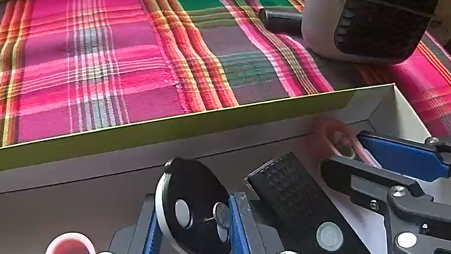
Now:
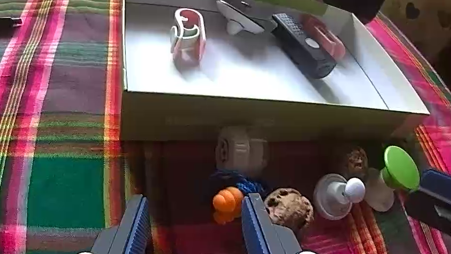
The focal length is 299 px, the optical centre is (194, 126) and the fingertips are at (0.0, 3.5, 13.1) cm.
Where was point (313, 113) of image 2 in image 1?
out of view
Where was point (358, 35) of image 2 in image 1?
[402, 118]
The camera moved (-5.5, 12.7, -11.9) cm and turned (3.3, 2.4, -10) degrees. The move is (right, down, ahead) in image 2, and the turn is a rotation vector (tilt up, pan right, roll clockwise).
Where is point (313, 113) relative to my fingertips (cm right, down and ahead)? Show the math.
Same point in image 1: out of view, so can't triangulate
Depth ~ 16.3 cm
Right of the camera ~ 6.8 cm
Down from the camera ~ -0.7 cm
Offset = (right, down, depth) - fingertips = (6.8, -0.7, 16.3) - (0.0, 3.5, 13.1) = (6.8, -4.2, 3.2) cm
Would closing now pinch that exact spot? no
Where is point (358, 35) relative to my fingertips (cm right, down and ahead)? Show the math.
Same point in image 1: (402, 118)
Lens distortion: too large to triangulate
Depth ~ 27.4 cm
Right of the camera ~ 17.5 cm
Down from the camera ~ -9.7 cm
Offset = (right, down, depth) - fingertips = (17.5, -9.7, 27.4) - (0.0, 3.5, 13.1) = (17.5, -13.2, 14.3) cm
Would closing now pinch that exact spot? no
